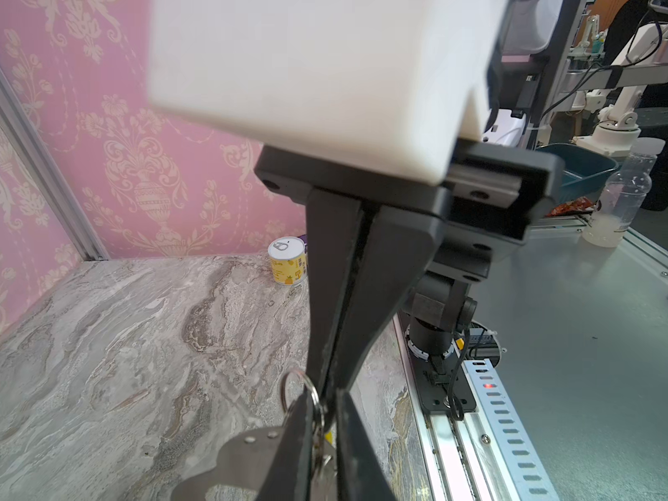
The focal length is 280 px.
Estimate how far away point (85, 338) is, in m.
0.501
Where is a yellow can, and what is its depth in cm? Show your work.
Location: (287, 262)
Endpoints: (286, 237), (289, 285)
Size in pixels = √((289 − 286)² + (285 − 237)²) = 48 px
True size ≈ 9.5 cm
Distance from the camera = focal length × true size / size in pixels = 280 × 9.5 / 48 = 55.4 cm
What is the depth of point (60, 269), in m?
0.664
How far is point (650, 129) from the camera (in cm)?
101.1
